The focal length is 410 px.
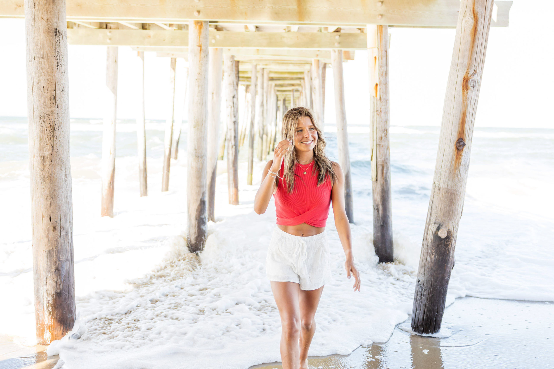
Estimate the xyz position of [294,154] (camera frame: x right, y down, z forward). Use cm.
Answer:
(10, -17, 232)

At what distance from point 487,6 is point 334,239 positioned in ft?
13.9

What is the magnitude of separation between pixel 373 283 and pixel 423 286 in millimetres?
1523

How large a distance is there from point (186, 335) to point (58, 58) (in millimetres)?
2203

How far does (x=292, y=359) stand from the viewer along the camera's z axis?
206cm

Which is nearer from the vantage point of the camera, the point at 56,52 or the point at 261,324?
the point at 56,52

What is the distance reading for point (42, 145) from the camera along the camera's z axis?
273 cm

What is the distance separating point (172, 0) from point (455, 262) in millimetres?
5110

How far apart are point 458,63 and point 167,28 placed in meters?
5.71

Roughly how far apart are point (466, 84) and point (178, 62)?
12.1 metres

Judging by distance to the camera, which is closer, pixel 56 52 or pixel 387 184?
pixel 56 52

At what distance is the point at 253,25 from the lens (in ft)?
22.6

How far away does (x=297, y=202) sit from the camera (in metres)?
2.27

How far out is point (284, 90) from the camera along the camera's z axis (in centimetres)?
2416

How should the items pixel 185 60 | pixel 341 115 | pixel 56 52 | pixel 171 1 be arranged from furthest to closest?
pixel 185 60, pixel 341 115, pixel 171 1, pixel 56 52

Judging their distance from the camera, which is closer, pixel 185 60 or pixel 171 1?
pixel 171 1

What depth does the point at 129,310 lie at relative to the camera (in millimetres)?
3689

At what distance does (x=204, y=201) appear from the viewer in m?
5.27

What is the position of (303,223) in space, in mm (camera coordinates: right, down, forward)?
(149, 216, 2258)

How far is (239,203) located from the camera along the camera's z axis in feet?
29.2

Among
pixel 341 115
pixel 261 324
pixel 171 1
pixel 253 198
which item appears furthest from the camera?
pixel 253 198

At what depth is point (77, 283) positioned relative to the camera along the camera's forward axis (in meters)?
4.28

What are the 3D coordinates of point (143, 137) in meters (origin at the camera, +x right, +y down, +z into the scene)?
(-3.10, -1.09, 9.45)
